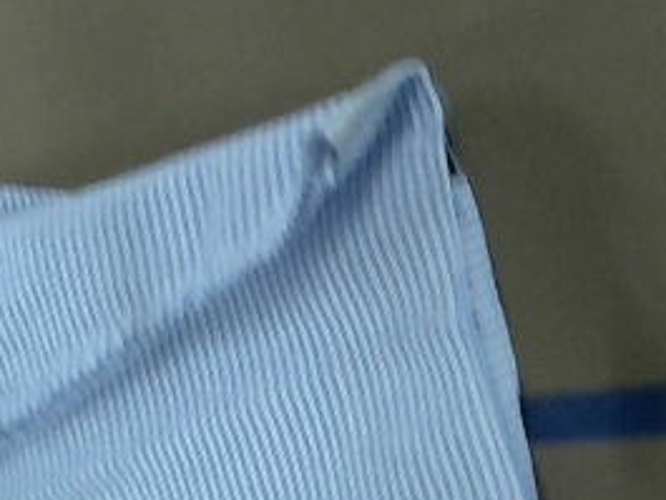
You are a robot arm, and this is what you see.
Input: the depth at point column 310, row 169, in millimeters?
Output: 235 mm, roughly.
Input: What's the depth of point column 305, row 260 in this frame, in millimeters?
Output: Roughly 240 mm from the viewpoint.
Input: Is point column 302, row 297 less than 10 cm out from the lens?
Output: nope
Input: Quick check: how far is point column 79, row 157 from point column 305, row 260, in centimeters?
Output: ~6.3 cm
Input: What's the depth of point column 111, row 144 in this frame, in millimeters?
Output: Close to 261 mm.
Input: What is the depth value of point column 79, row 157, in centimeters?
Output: Maybe 26.5 cm.
